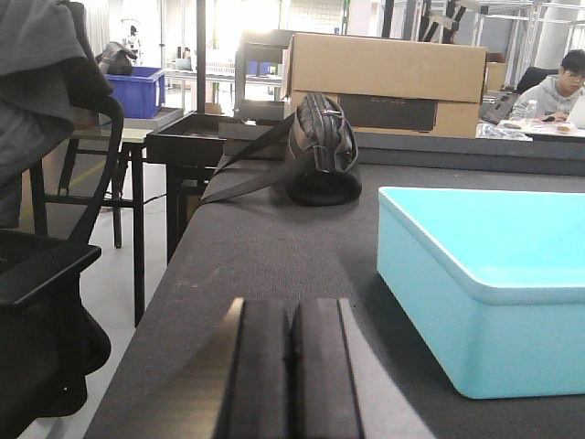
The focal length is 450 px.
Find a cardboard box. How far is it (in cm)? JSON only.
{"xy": [425, 86], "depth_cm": 108.2}
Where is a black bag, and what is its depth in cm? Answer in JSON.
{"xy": [320, 174], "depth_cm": 75.6}
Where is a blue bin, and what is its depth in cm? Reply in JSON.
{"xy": [482, 267], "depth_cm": 52.7}
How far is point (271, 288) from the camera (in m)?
0.481
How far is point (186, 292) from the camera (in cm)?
46.7
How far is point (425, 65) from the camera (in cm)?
106.5
